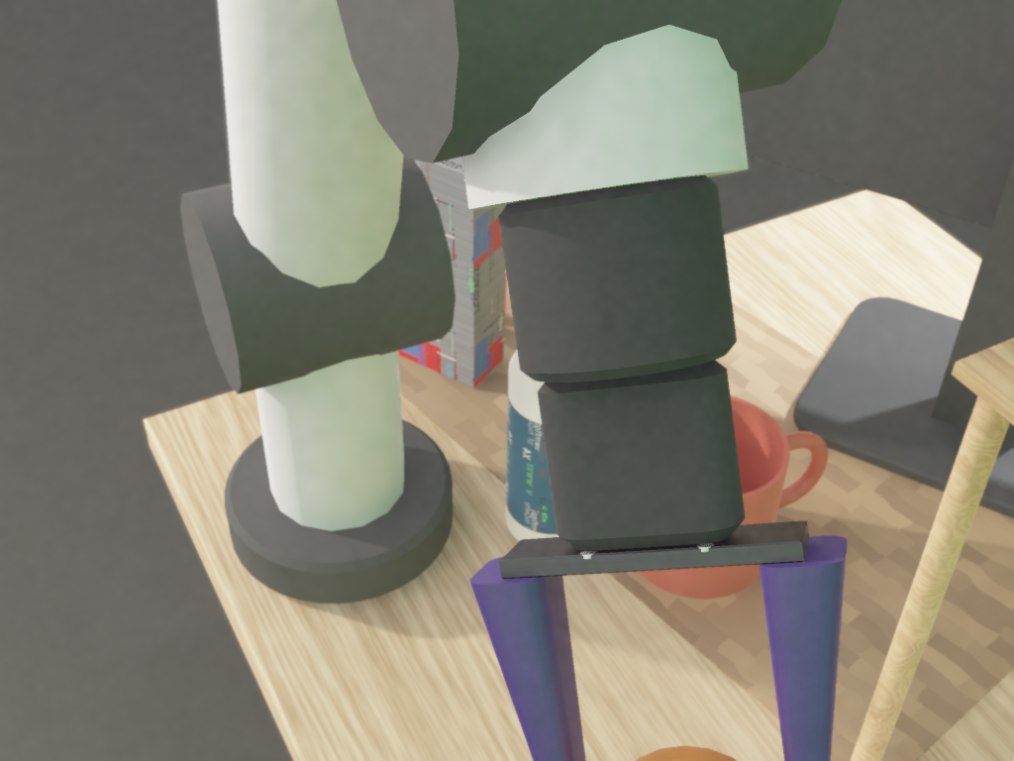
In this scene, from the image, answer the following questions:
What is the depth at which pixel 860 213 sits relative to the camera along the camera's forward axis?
1047mm

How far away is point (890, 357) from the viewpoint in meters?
0.89

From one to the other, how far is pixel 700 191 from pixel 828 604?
4.62 inches

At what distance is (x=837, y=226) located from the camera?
3.388 feet

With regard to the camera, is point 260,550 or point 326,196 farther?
point 260,550

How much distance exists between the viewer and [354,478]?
0.71 metres

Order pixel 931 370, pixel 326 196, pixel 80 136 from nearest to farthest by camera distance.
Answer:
pixel 326 196 → pixel 931 370 → pixel 80 136

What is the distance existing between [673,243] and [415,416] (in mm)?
535

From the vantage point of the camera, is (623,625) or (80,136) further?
(80,136)

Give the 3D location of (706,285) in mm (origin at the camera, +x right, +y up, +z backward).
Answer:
(53, 25, -343)

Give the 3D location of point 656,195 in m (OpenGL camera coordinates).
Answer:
(0.039, 0.048, -0.333)

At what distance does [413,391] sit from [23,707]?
90.5cm

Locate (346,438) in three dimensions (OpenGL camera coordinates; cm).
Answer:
(-8.7, -3.1, -68.9)

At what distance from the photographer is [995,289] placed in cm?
77.0

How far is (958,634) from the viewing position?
0.73 metres

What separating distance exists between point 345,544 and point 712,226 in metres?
0.43

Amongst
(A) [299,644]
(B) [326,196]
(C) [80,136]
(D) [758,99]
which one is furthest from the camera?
(C) [80,136]

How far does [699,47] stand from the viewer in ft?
1.08

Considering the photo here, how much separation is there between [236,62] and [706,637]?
1.341 ft

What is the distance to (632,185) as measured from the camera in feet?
1.10

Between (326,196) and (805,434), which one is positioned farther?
(805,434)

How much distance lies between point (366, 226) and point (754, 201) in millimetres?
1853

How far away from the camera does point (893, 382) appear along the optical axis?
34.38 inches
